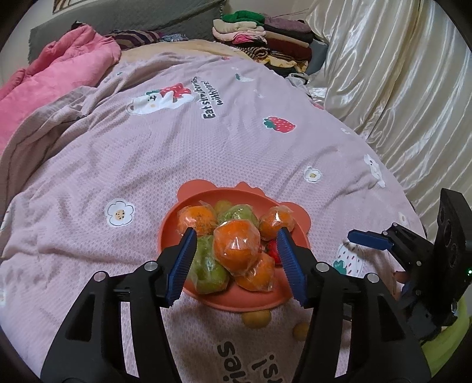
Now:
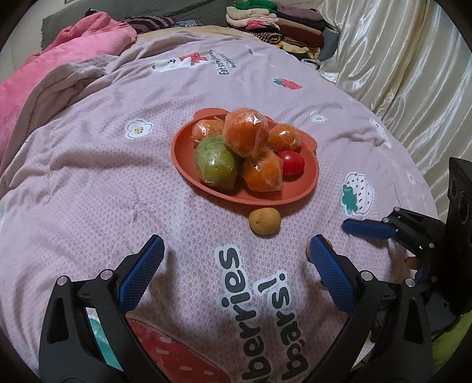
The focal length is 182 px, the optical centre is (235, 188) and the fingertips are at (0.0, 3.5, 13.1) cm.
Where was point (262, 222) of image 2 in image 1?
[254, 321]
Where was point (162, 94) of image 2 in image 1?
[141, 158]
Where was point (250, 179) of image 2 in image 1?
[241, 284]
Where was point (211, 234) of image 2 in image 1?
[209, 334]
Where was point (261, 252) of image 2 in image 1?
[254, 340]
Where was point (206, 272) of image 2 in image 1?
[208, 361]
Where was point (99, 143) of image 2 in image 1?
[82, 238]
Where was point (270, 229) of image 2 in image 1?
[262, 325]
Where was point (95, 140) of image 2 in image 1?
[76, 230]
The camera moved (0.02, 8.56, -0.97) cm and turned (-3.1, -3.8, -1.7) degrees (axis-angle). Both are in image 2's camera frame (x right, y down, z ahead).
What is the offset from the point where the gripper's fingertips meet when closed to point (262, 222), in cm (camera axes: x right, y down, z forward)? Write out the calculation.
In image 1: (254, 321)
Lens distortion: too large to triangulate
Depth by eye ≈ 14.4 cm
Right of the camera = (x - centre x) * depth / focal length = (262 - 235) * 14.4 / 182 = 2.1 cm
Down from the camera = (y - centre y) * depth / focal length = (222 - 188) * 14.4 / 182 = 2.7 cm
From the fingertips = (right, down, depth) - fingertips = (2.1, 2.7, 14.4) - (0.0, 3.5, 13.1) = (2.1, -0.8, 1.3) cm
Is that point where the fingertips would close? maybe
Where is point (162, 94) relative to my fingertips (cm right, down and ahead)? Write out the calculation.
In image 1: (141, 158)
Lens distortion: too large to triangulate
Depth by eye ≈ 22.9 cm
Right of the camera ≈ -10.9 cm
Down from the camera ≈ -14.0 cm
From the fingertips = (right, down, depth) - fingertips = (-10.9, -14.0, 22.9) - (0.0, 3.5, 13.1) = (-10.9, -17.5, 9.8) cm
Is that point where the fingertips would close? no
